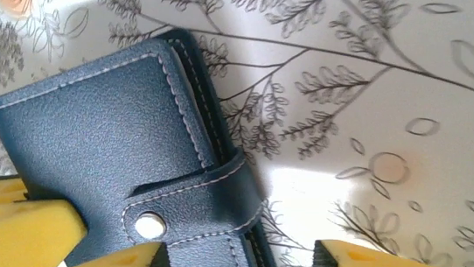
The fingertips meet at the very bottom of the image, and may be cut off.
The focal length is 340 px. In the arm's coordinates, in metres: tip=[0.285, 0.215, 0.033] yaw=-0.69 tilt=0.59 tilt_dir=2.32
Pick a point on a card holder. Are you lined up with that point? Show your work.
Card holder: pixel (121, 137)
Going straight down, the gripper lands at: (280, 213)
Error right in the image ~ -0.042 m
Error up in the image ~ 0.026 m
Image right, in the arm's axes = (cos(yaw), sin(yaw)) = (cos(-0.69), sin(-0.69)) = (0.771, -0.637)
Image up, in the arm's axes = (-sin(yaw), cos(yaw)) = (0.637, 0.771)
Move = error right * image right + error up * image up = -0.042 * (0.771, -0.637) + 0.026 * (0.637, 0.771) = (-0.016, 0.047) m
Target = tip + move = (0.285, 0.215) + (-0.016, 0.047) = (0.269, 0.262) m
Length of the move = sqrt((-0.016)**2 + 0.047**2) = 0.050 m
Lined up (within 0.02 m)? 0.050 >= 0.02, so no
